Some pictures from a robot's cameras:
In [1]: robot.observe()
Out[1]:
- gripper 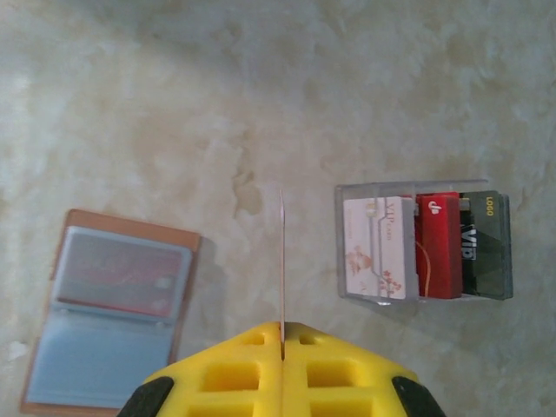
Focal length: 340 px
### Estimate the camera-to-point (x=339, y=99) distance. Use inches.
Roughly 12.9 in.

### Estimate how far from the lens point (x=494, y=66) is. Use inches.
It's roughly 14.7 in from the lens.

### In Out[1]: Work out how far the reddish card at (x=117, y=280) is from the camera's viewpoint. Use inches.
I'd estimate 10.6 in.

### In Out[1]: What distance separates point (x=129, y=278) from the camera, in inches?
Maybe 10.7 in.

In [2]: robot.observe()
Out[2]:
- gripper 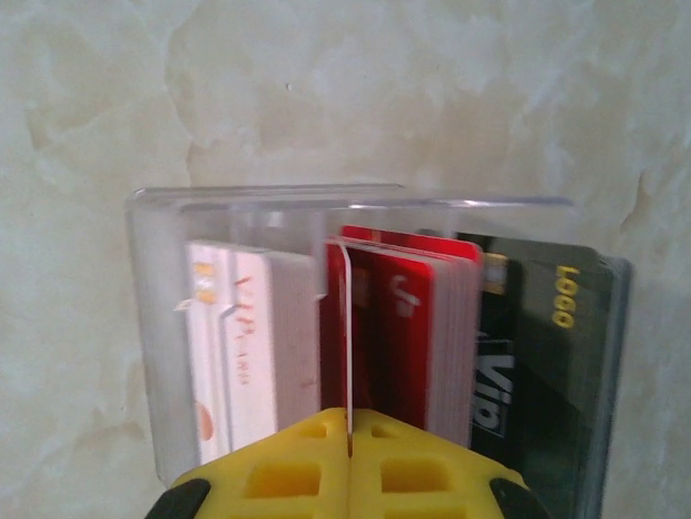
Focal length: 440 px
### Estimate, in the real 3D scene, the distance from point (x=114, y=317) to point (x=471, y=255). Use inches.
Straight line: 4.6 in.

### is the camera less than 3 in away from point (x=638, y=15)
no

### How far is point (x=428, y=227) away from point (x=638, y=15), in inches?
~5.1 in

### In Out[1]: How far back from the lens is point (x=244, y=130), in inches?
Its depth is about 12.1 in.

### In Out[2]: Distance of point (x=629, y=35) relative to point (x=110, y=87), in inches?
Estimated: 8.0 in.

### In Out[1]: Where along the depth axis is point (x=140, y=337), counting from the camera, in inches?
The camera is 10.7 in from point (x=140, y=337).

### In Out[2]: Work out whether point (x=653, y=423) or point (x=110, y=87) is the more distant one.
Point (x=653, y=423) is more distant.

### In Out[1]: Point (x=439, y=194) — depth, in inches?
Looks like 11.4 in.

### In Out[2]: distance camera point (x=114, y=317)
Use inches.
5.7 in from the camera.

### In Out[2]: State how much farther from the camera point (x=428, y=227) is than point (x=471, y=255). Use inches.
2.7 in behind.

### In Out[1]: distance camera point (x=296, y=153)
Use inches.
Estimated at 12.5 in.

